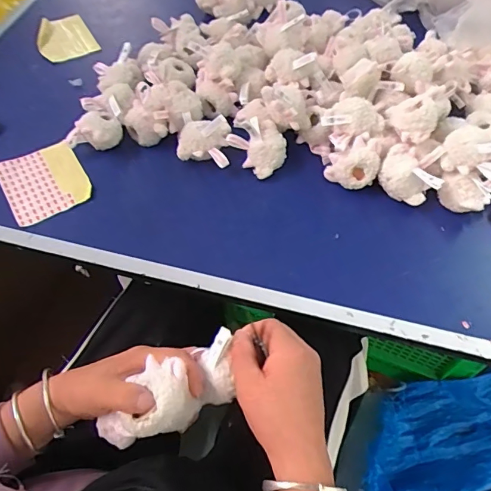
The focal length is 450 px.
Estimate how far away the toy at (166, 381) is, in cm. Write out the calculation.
Endpoints: (96, 420), (230, 369)
True span ≈ 12.7 cm
Apparent span = √((230 − 96)² + (420 − 369)²) = 143 px
Distance = focal length × true span ÷ apparent span = 450 × 12.7 ÷ 143 = 40.0 cm
